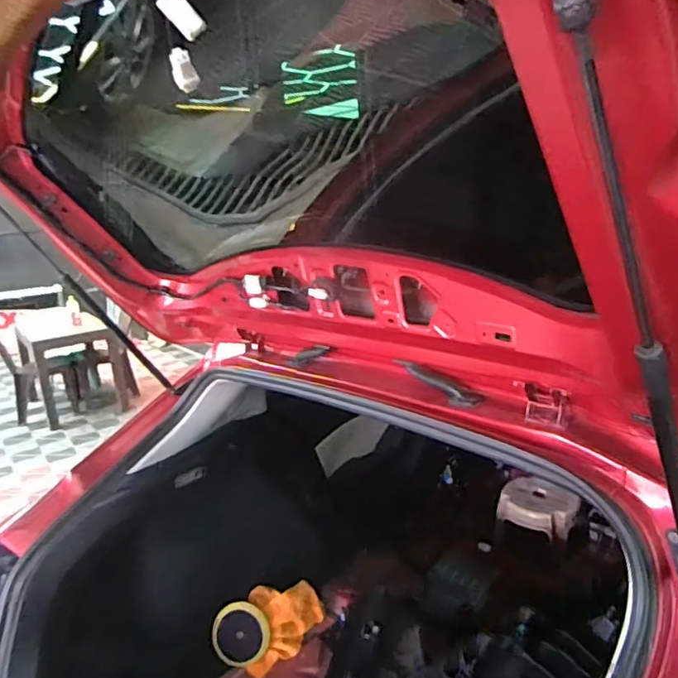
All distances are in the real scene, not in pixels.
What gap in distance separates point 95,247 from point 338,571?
1.20 meters

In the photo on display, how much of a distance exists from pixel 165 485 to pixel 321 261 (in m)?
0.78

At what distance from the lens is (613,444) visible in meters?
0.71

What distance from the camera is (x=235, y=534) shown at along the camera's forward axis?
1601 mm

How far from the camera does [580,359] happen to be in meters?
0.62

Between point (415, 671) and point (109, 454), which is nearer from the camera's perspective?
point (415, 671)

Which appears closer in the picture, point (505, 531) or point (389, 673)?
point (389, 673)

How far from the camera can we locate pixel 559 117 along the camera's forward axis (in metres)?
0.34

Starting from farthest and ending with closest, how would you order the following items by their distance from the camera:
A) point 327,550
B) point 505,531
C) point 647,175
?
point 505,531, point 327,550, point 647,175

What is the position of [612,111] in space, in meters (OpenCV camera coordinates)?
(0.169, -0.141, 0.342)

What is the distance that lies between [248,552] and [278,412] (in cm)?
44.0

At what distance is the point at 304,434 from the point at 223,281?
887 mm

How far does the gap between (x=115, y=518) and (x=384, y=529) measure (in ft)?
3.81

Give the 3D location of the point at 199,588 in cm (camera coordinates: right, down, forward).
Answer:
(-36.6, 66.6, 156.4)

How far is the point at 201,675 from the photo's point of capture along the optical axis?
152.7 cm

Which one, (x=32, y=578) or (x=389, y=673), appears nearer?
(x=32, y=578)

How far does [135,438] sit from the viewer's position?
1451 millimetres

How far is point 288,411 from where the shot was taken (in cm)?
188.9

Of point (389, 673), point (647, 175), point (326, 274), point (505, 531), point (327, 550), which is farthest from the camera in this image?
point (505, 531)

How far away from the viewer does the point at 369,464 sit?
2.16m

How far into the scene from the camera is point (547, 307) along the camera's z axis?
0.66 metres

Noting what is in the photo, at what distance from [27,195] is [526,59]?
107.7 cm

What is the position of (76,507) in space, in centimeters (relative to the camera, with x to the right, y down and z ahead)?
(-57.4, 37.4, 131.7)
